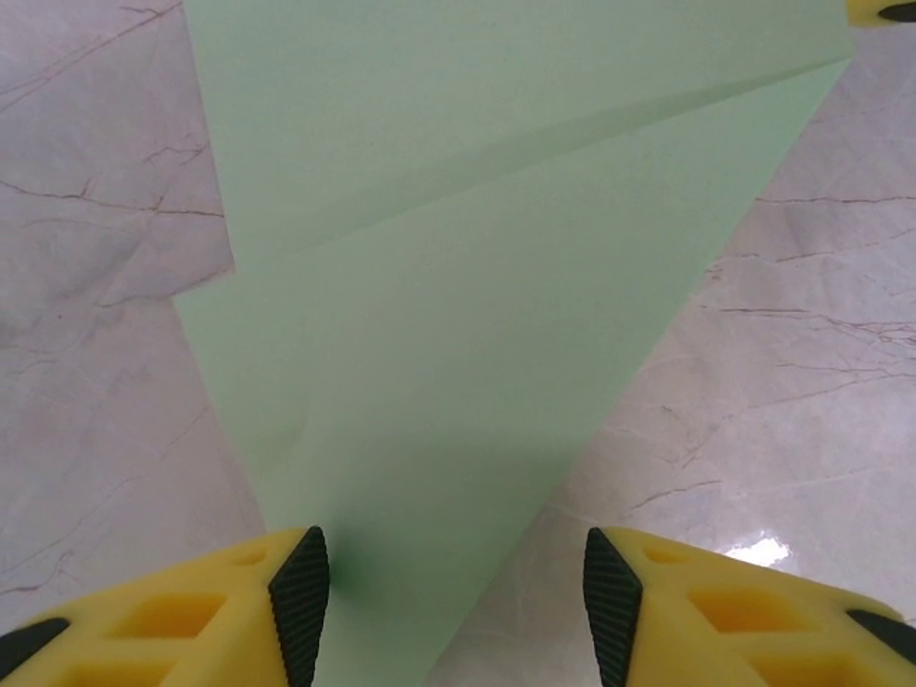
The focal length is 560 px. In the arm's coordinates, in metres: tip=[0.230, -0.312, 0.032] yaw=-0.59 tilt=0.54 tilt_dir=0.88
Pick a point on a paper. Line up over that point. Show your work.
Paper: pixel (481, 196)
Where the gripper would land: (449, 535)
Error right in the picture ≈ 0.007 m
Error up in the picture ≈ 0.066 m
Picture right, in the arm's axes = (cos(yaw), sin(yaw)) = (cos(-0.59), sin(-0.59)) = (0.831, -0.556)
Picture up, in the arm's axes = (-sin(yaw), cos(yaw)) = (0.556, 0.831)
Move = error right * picture right + error up * picture up = 0.007 * (0.831, -0.556) + 0.066 * (0.556, 0.831) = (0.043, 0.051) m
Target = tip + move = (0.230, -0.312) + (0.043, 0.051) = (0.273, -0.261) m
Length of the move = sqrt(0.043^2 + 0.051^2) = 0.067 m
Lined up before the move (within 0.02 m)? 0.067 >= 0.02, so no
